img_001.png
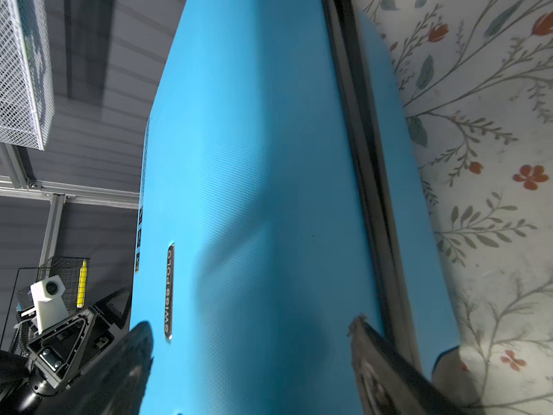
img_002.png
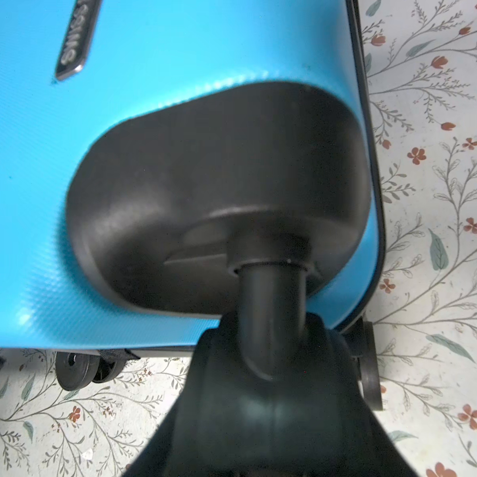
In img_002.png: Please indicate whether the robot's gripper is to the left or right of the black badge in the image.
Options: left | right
right
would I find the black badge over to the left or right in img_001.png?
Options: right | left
left
